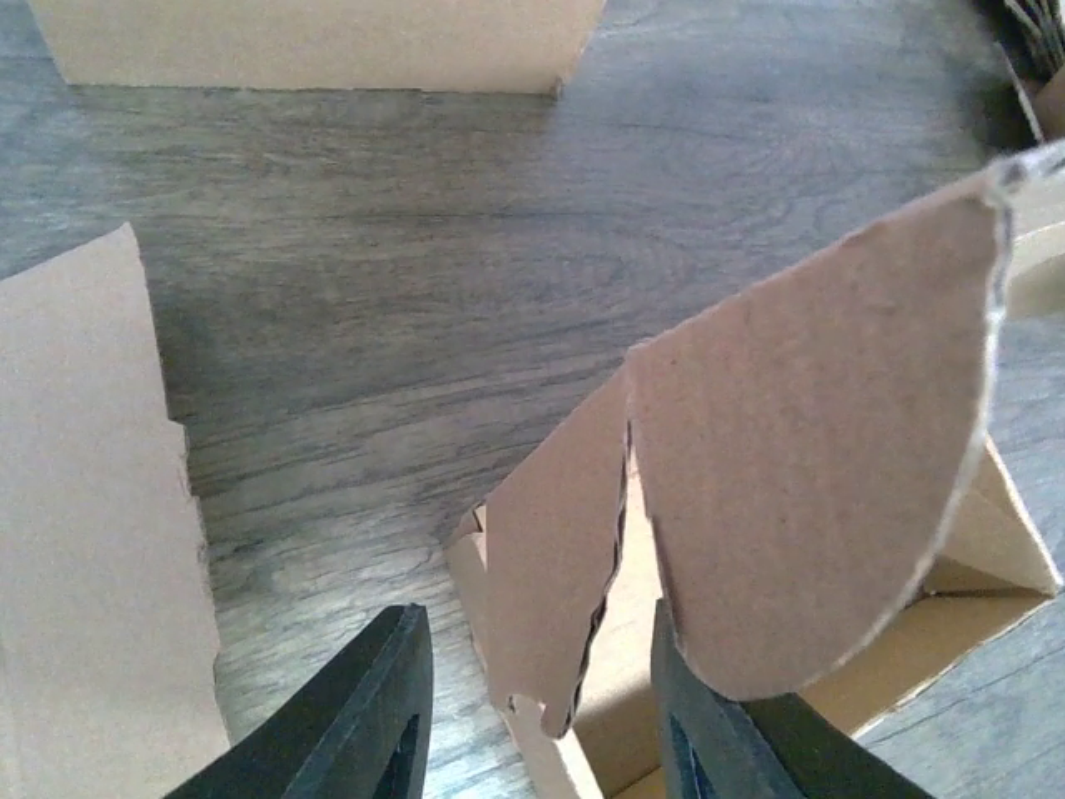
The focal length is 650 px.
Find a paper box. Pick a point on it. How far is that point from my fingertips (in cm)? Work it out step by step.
Where the fingertips would meet: pixel (543, 642), depth ≈ 9.5 cm
Paper box: pixel (441, 45), depth ≈ 23.8 cm
Forward = object depth - fingertip depth = 23.8 - 9.5 = 14.3 cm
Right of the fingertips ≈ -3.7 cm
Down from the fingertips ≈ -16.7 cm
Total distance = √(forward² + right² + down²) = √(14.3² + (-3.7)² + (-16.7)²) = 22.3 cm
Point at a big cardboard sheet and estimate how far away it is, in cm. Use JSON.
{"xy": [108, 636], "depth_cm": 15.5}
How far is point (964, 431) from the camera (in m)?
0.042
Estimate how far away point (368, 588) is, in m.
0.197
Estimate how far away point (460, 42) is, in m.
0.238
